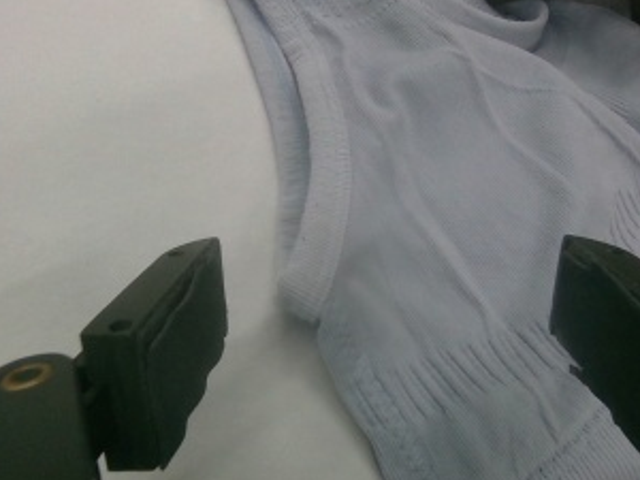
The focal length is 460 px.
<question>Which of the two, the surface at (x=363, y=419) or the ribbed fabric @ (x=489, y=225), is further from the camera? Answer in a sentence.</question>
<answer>Of the surface at (x=363, y=419) and the ribbed fabric @ (x=489, y=225), the camera is farther from the ribbed fabric @ (x=489, y=225).</answer>
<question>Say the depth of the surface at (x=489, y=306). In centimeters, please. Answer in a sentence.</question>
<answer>The camera sees the surface at (x=489, y=306) at a depth of 15.4 centimetres.</answer>
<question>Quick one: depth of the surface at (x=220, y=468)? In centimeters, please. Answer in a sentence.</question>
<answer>The surface at (x=220, y=468) sits 12.2 centimetres from the camera.</answer>
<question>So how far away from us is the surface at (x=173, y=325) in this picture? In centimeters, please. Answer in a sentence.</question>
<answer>The camera is separated from the surface at (x=173, y=325) by 7.6 centimetres.</answer>
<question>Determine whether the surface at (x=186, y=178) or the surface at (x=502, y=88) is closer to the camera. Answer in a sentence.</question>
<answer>Of the two, the surface at (x=186, y=178) and the surface at (x=502, y=88), the one nearest the camera is the surface at (x=186, y=178).</answer>
